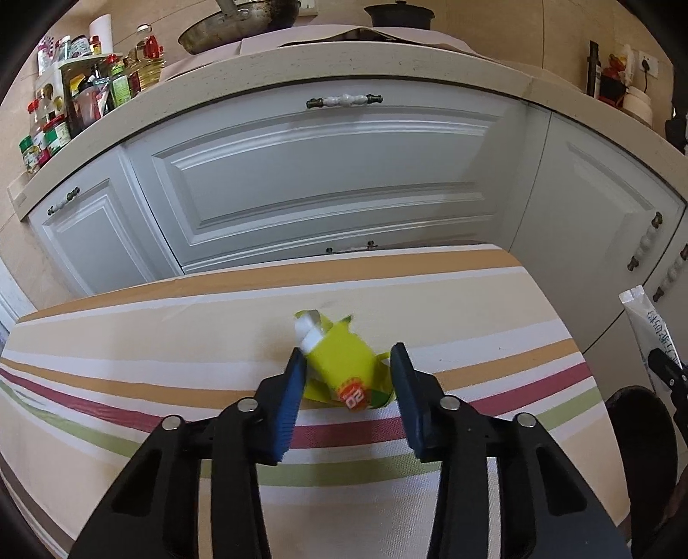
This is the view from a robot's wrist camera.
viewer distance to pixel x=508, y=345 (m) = 0.138
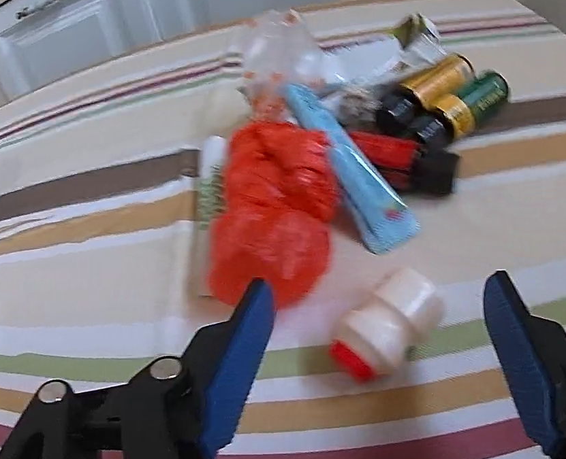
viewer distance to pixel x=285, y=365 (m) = 0.150
